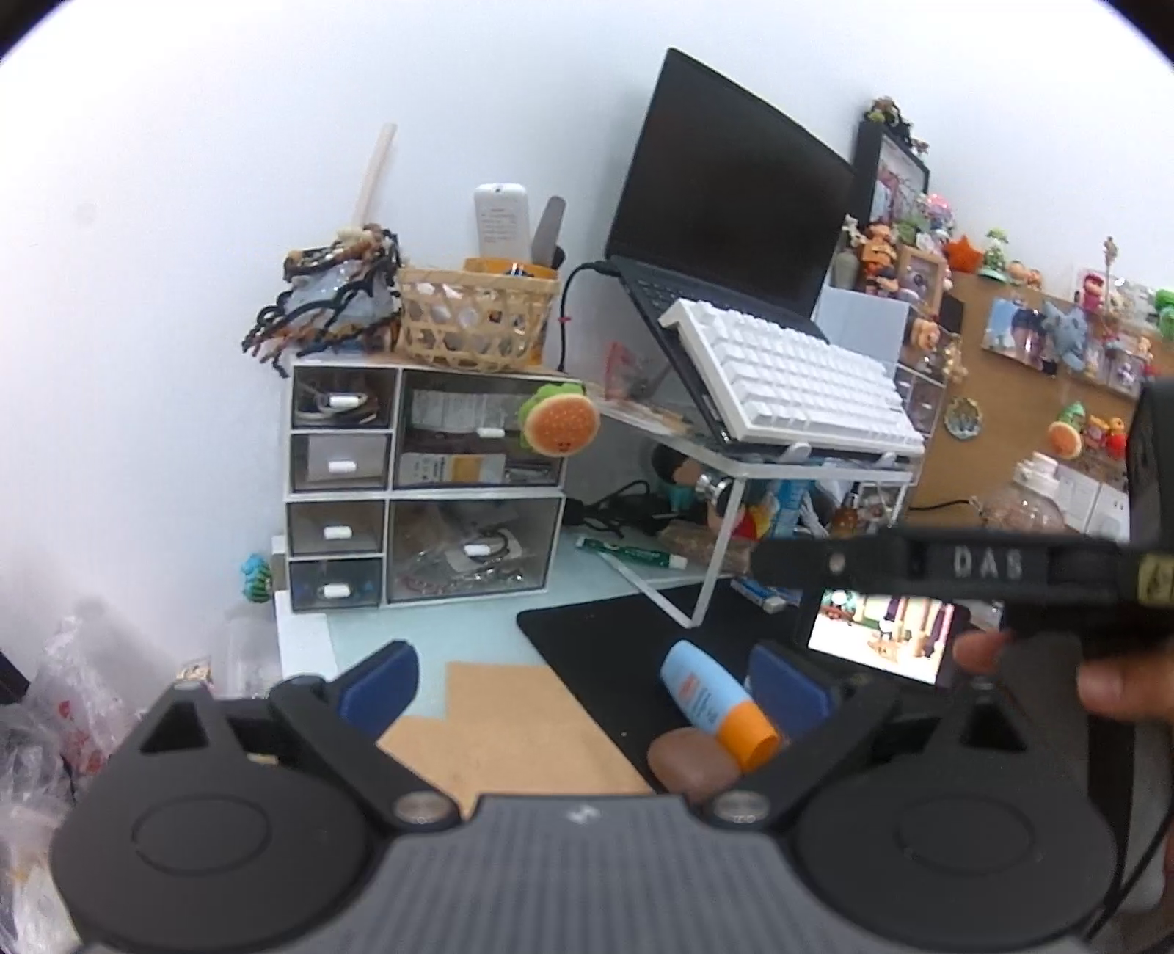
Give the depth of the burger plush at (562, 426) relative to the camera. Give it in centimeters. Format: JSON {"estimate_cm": 38.5}
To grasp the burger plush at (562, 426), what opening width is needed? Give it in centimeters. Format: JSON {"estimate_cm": 6.0}
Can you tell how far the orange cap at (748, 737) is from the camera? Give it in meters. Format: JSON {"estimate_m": 0.278}
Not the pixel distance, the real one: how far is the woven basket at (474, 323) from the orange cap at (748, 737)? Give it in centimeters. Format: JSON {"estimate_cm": 30.1}
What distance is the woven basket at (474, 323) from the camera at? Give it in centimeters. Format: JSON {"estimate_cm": 32.8}
